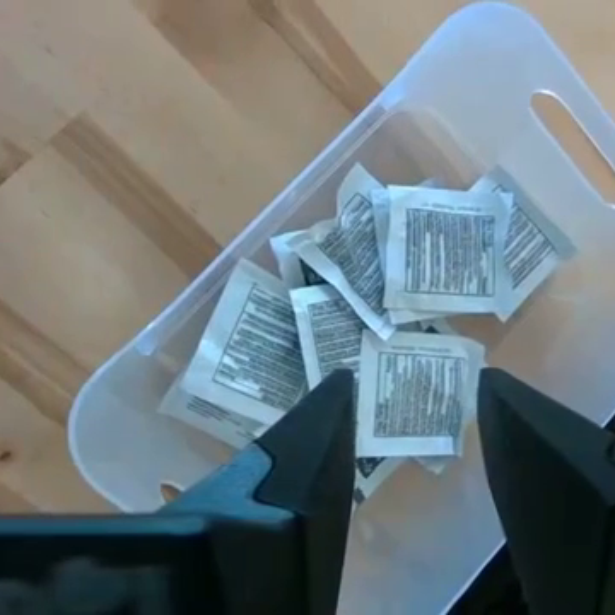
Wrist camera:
end effector to the pale white packet at (419, 376) axial	11.5 cm
